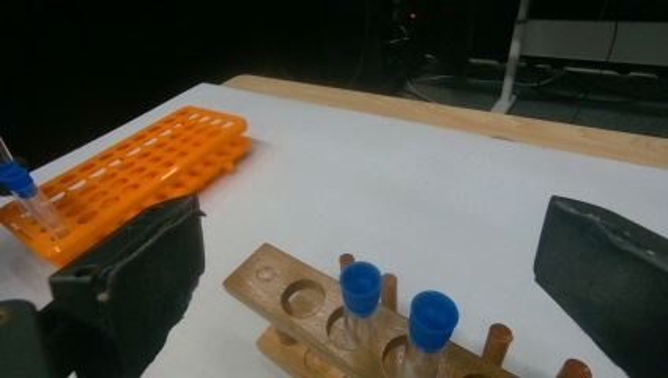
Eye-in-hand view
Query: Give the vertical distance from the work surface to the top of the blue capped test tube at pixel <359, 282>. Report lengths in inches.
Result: It reaches 5.0 inches.
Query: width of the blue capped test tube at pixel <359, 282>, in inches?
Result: Maybe 0.5 inches.
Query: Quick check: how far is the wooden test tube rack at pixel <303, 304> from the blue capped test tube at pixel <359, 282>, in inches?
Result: Somewhere around 2.3 inches.
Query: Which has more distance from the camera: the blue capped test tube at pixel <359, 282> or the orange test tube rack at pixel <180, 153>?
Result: I think the orange test tube rack.
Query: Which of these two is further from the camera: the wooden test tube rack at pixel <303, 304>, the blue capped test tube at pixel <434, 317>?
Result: The wooden test tube rack is farther.
